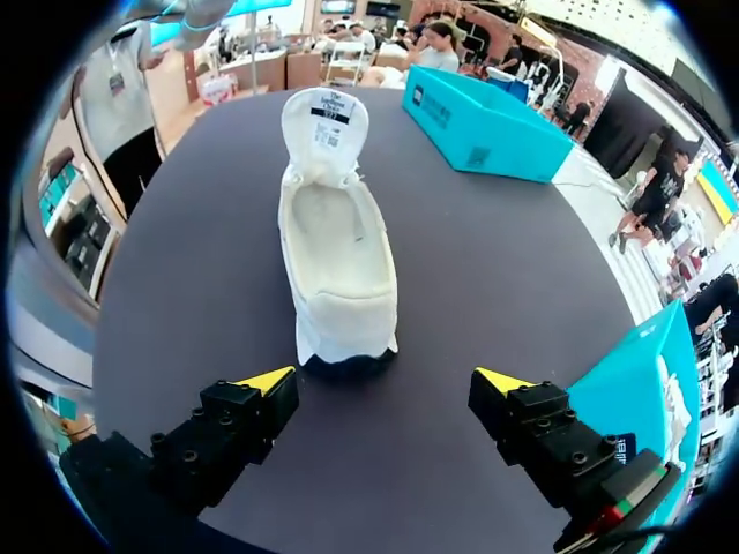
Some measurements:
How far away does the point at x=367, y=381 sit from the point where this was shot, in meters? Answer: About 0.212 meters.
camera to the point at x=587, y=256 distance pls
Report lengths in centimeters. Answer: About 36.7 centimeters.
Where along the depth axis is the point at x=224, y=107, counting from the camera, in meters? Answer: About 0.501 meters.
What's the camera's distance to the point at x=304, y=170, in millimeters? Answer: About 199 millimeters.
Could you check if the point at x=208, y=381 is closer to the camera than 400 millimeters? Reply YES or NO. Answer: YES.
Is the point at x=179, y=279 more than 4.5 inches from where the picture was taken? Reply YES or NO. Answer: YES.
